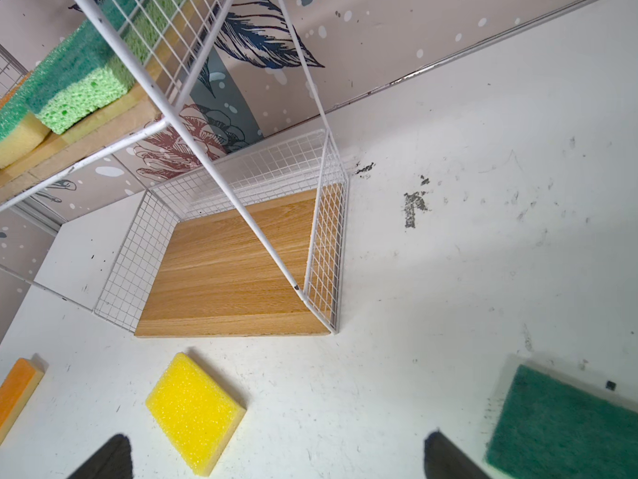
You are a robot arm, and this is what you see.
1. move needed by the fingertips to reach the dark green sponge at (x=606, y=459), gripper frame
Round it. Write numbers in words.
Nineteen centimetres right; nine centimetres down; five centimetres forward.
